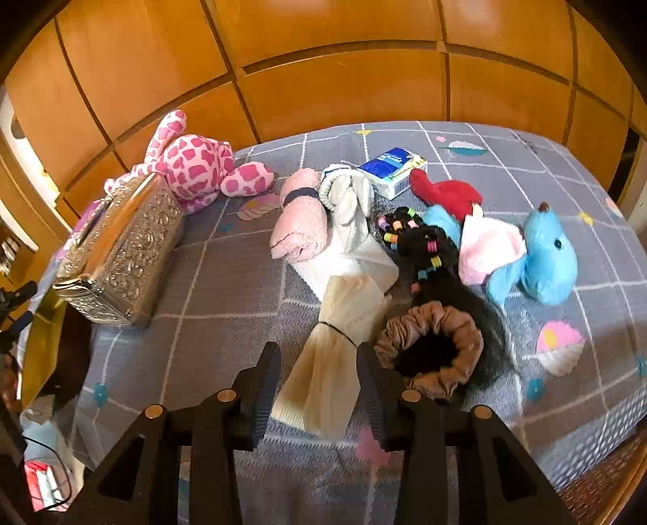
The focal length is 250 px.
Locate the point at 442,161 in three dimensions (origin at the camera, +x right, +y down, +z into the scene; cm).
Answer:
(16.8, -16.3, 27.8)

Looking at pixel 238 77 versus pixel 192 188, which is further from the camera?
pixel 238 77

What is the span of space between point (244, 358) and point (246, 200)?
21.5cm

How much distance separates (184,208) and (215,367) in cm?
23.6

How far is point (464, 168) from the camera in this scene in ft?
0.864

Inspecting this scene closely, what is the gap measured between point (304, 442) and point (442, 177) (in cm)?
30.9

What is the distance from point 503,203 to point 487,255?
125 millimetres

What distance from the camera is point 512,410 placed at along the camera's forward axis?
112mm

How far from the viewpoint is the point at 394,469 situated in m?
0.113

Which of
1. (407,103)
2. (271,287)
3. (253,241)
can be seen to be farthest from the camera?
(407,103)

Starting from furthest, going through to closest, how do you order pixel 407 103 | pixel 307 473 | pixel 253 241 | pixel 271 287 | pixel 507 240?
pixel 407 103 > pixel 253 241 > pixel 271 287 > pixel 507 240 > pixel 307 473

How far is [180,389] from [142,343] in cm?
8.0

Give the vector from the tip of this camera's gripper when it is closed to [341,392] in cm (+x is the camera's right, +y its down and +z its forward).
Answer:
(1.3, 2.7, 0.4)

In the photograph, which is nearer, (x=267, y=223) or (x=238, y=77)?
(x=267, y=223)

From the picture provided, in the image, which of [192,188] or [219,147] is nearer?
[192,188]

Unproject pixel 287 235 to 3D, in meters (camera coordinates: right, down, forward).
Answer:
(-0.024, -0.037, 0.193)

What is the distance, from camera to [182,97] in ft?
1.127

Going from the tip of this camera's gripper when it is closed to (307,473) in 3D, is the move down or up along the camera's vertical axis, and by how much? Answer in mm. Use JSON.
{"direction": "down", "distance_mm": 83}

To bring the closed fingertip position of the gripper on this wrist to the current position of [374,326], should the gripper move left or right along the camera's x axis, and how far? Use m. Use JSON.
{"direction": "right", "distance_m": 0.037}

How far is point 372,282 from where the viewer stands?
0.170 m

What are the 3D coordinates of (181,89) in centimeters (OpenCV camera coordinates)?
(-26.9, -37.9, 32.5)

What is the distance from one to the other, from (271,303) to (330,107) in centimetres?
39.3

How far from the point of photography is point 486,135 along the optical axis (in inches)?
12.01

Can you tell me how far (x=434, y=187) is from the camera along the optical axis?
0.206m

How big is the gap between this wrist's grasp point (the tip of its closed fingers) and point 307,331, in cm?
5.2

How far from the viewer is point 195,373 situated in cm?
18.1

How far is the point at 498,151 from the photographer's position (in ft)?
0.901
